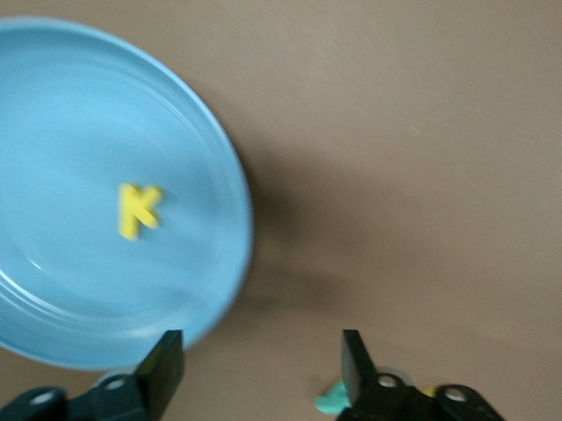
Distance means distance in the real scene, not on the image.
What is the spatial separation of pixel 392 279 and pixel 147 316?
0.538 feet

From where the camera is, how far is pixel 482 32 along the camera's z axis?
18.5cm

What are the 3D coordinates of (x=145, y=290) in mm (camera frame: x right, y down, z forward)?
(-90, 50, 221)

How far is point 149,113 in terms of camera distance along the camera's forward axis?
0.623ft

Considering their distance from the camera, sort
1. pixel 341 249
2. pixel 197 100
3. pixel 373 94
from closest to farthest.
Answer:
1. pixel 197 100
2. pixel 373 94
3. pixel 341 249

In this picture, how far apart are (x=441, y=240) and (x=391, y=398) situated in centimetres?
14.2

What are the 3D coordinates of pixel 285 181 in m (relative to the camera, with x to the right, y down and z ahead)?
(0.001, -0.020, 0.208)

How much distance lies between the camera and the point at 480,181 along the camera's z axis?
208 millimetres

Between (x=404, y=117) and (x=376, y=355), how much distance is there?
16.4cm

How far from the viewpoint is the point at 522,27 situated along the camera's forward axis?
0.604ft

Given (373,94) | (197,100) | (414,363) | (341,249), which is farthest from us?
(414,363)

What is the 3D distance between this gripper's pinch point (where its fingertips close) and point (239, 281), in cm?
6.7

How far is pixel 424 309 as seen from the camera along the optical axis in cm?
23.3

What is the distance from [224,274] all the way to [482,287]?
0.172 m

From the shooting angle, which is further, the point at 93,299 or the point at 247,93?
the point at 93,299

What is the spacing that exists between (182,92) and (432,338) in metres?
0.227

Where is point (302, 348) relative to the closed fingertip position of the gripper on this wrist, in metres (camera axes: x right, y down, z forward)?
(0.024, 0.033, 0.077)

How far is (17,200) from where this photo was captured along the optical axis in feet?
0.676

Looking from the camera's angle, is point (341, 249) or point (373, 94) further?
point (341, 249)

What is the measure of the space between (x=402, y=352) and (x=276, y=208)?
0.140 m

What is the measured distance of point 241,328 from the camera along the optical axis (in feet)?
0.777

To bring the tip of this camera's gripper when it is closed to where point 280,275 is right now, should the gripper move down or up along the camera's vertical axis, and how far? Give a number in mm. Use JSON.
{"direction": "up", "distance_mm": 22}

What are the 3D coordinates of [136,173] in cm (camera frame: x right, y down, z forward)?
(-8.7, -2.4, 20.2)

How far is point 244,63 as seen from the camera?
189mm

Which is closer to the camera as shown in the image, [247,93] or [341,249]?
[247,93]

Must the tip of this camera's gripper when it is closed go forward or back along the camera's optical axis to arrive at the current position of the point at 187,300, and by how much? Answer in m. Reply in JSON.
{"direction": "forward", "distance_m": 0.050}

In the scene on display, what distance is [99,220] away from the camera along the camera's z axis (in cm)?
21.0
